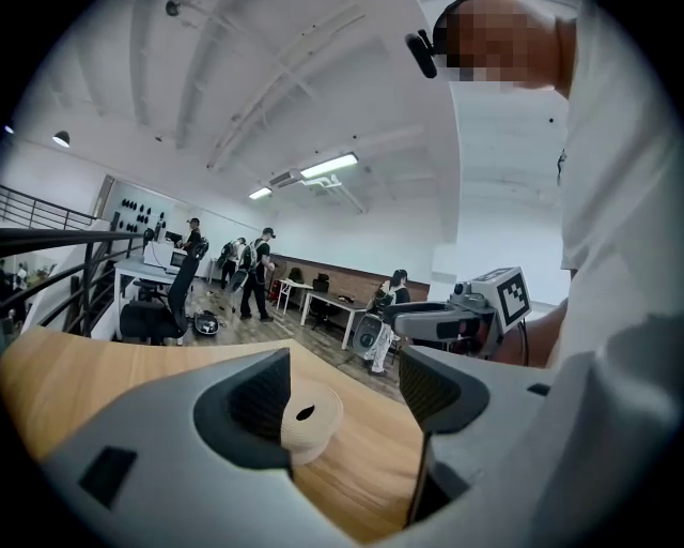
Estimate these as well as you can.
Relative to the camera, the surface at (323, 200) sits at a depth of 422 cm.
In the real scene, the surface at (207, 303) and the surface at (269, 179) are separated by 361 cm, point to point.
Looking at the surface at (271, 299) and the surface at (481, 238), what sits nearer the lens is the surface at (481, 238).
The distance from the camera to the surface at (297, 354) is 72 cm.
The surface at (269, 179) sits 402 cm from the camera.
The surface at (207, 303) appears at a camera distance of 264 cm.
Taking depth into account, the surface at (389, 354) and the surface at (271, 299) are 361 cm apart.
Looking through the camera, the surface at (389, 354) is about 273 cm away.
